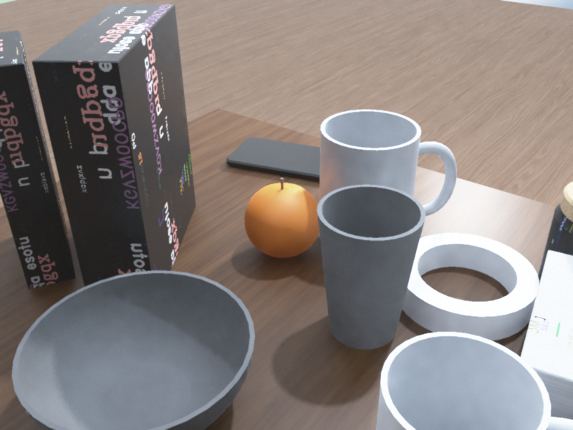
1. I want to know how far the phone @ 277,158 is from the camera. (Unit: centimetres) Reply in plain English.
68.3 cm, roughly.
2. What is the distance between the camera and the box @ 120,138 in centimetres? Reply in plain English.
Somewhere near 40.6 cm.
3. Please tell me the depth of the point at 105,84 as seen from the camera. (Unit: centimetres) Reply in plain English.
I'd say 38.7 cm.
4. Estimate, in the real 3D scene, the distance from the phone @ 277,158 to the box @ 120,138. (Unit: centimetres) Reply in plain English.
About 29.5 cm, straight-line.
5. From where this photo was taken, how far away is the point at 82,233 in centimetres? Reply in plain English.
It's 44.9 cm away.
